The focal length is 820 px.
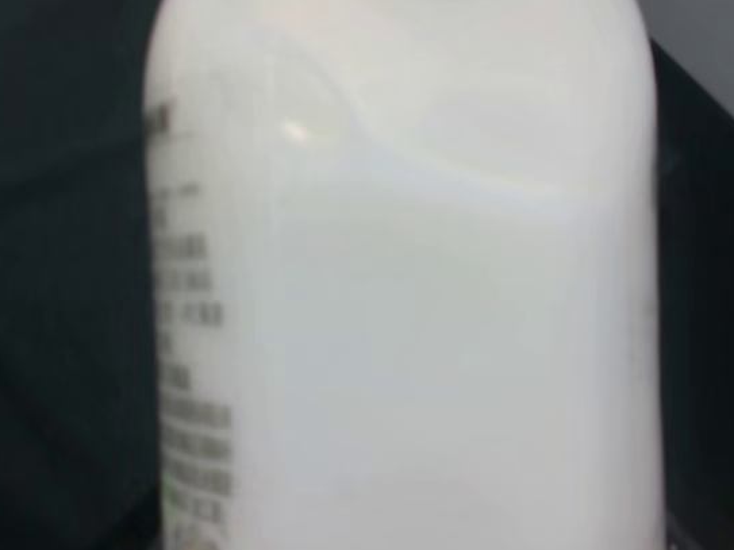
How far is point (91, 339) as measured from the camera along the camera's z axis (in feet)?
1.02

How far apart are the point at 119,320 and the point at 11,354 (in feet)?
0.13

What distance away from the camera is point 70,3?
383mm

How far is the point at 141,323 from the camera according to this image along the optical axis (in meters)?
0.32

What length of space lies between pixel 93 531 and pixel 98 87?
0.19 m

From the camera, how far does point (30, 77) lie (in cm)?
36.0

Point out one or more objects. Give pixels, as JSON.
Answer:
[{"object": "bottle", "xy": [399, 293]}]

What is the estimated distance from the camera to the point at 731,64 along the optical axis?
1.432 ft

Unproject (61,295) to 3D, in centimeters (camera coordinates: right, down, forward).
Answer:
(-11.6, 0.8, 31.7)

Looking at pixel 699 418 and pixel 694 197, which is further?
pixel 694 197

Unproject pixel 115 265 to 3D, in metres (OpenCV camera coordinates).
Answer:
(-0.099, -0.004, 0.327)

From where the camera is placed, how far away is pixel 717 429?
349 mm

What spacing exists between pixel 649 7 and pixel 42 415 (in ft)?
1.23

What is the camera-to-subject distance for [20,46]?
1.201 feet

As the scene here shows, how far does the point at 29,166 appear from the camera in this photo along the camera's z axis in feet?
1.11

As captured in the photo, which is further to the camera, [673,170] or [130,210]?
[673,170]

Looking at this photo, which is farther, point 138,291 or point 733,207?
point 733,207

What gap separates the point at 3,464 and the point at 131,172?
12.7 cm
